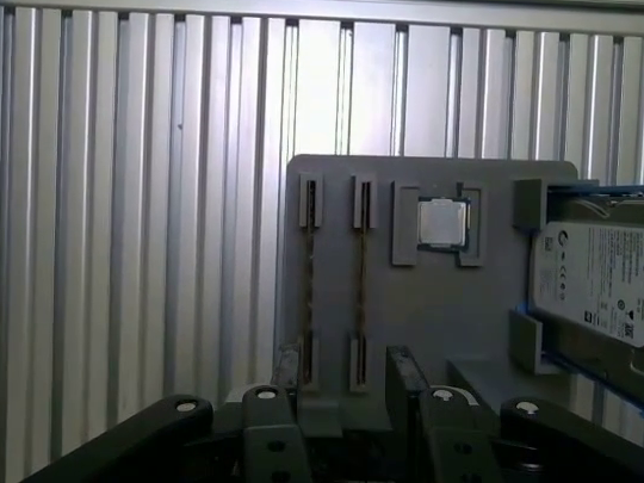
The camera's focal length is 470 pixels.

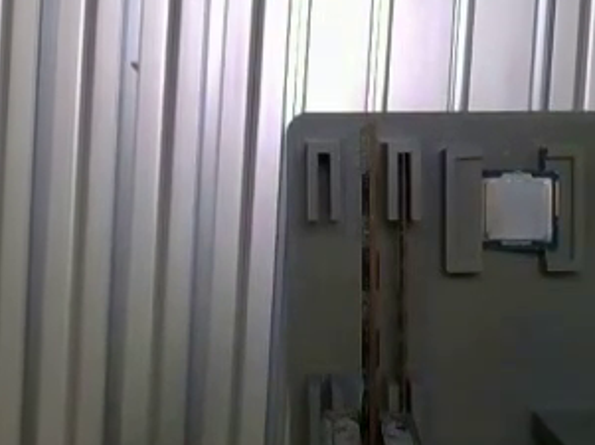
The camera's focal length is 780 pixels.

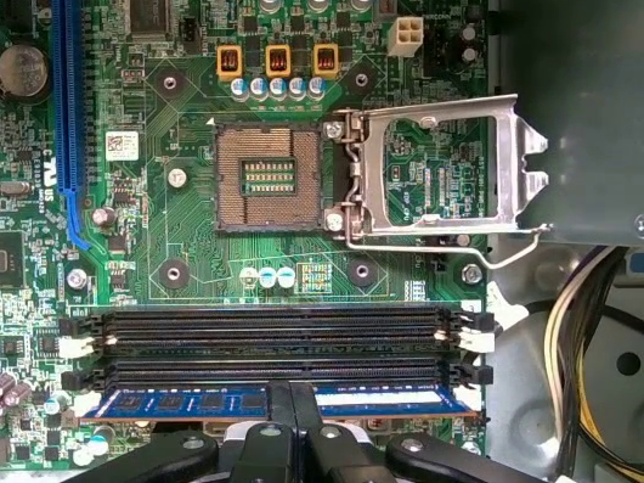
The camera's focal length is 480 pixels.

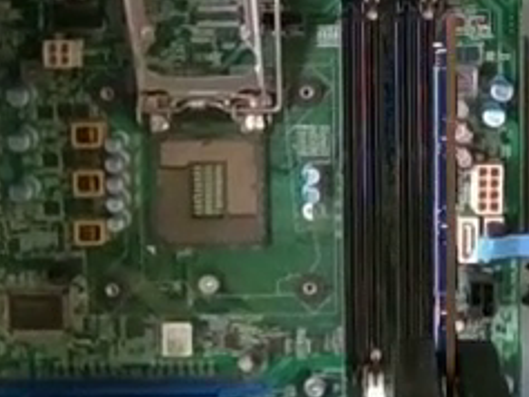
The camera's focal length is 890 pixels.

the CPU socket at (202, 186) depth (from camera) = 330 mm.
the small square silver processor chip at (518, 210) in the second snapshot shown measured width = 31 mm.
